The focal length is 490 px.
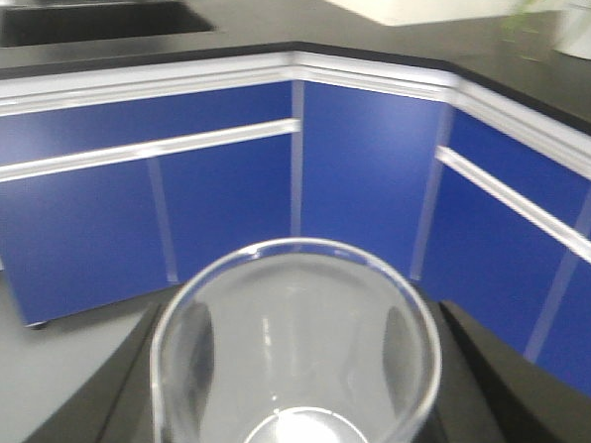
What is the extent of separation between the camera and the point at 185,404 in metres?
0.079

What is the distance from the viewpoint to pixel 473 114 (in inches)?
42.59

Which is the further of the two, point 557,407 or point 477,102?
point 477,102

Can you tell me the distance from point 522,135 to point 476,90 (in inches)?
5.76

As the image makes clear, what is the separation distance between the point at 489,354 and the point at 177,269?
1.356 meters

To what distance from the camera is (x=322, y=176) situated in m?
1.369

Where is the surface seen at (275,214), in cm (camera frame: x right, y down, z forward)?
(-6.0, -2.1, 143.9)

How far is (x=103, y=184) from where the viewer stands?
1.168 metres

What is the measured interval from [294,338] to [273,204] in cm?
129.8

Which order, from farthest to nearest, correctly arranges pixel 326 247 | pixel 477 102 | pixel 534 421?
pixel 477 102
pixel 326 247
pixel 534 421

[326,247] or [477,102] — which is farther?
[477,102]

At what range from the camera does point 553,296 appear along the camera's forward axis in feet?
3.279

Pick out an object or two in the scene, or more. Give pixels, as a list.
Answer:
- small clear glass beaker [293,318]

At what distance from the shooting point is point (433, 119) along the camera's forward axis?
1.167m

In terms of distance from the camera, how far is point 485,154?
1.083 m

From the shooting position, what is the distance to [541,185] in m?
0.965

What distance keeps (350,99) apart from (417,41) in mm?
220

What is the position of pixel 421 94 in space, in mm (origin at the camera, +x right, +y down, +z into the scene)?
(298, -301, 1149)
